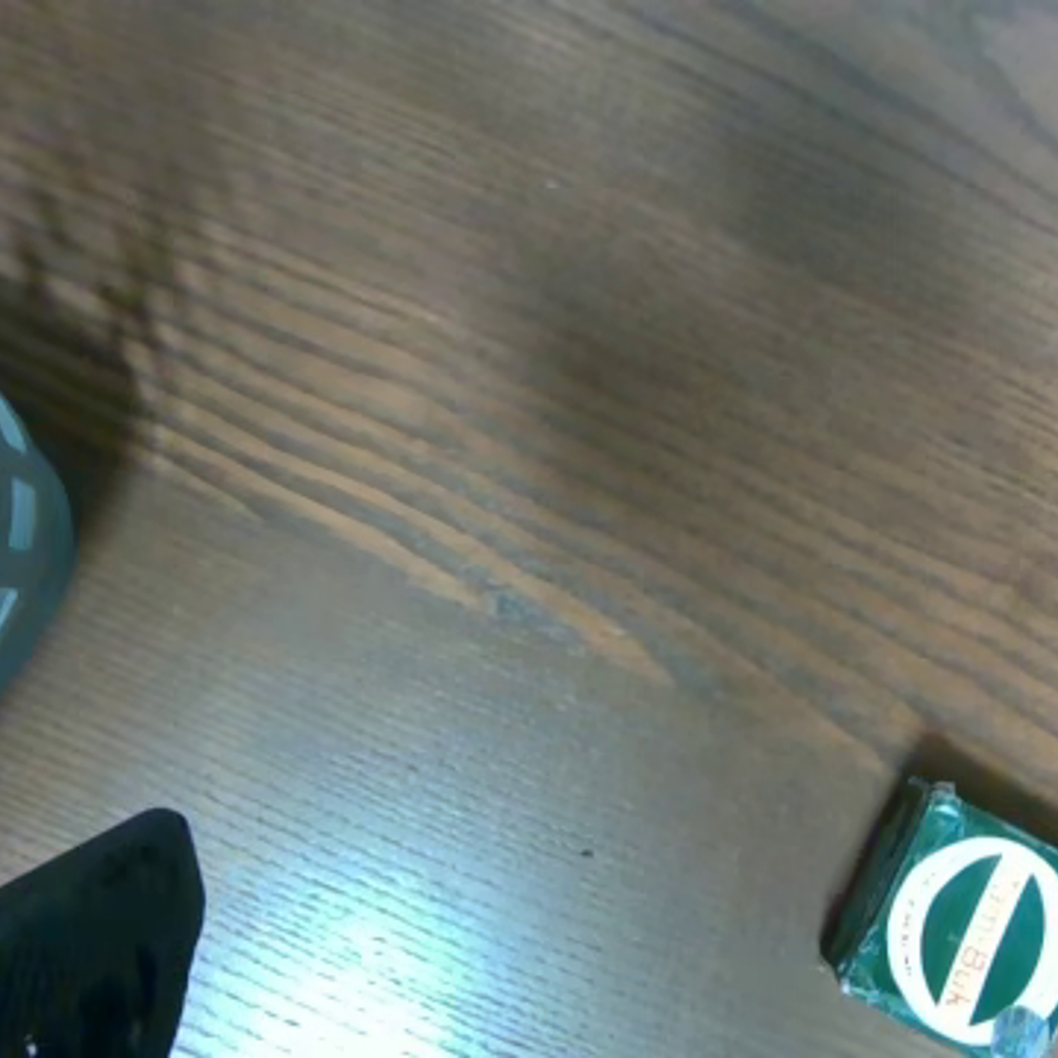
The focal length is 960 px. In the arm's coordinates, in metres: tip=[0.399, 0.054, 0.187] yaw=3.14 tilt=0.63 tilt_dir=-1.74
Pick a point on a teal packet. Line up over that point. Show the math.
Teal packet: pixel (974, 912)
Where the gripper would land: (568, 746)
Offset right in the image ~ 0.114 m
Offset up in the image ~ -0.044 m
Image right, in the arm's axes = (cos(yaw), sin(yaw)) = (cos(3.14), sin(3.14)) = (-1.000, 0.002)
Image up, in the arm's axes = (-sin(yaw), cos(yaw)) = (-0.002, -1.000)
Move = offset right * image right + offset up * image up = 0.114 * (-1.000, 0.002) + (-0.044) * (-0.002, -1.000) = (-0.114, 0.044) m
New position = tip + move = (0.399, 0.054) + (-0.114, 0.044) = (0.285, 0.098) m
Distance to move = sqrt((-0.114)**2 + 0.044**2) = 0.122 m
Lined up before the move (within 0.02 m)? 0.122 >= 0.02, so no
